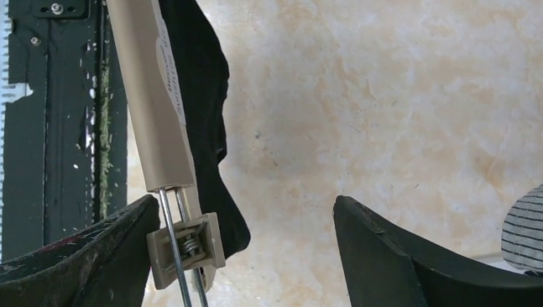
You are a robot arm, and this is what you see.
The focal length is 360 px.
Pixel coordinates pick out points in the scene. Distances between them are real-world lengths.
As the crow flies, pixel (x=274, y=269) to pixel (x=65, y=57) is 378 millimetres.
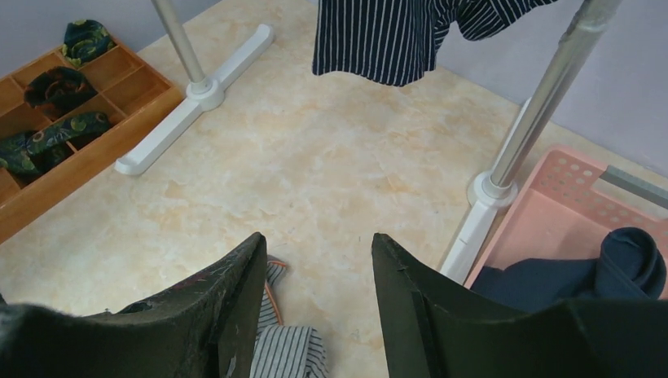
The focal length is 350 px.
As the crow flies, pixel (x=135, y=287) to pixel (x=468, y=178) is 467 millimetres.
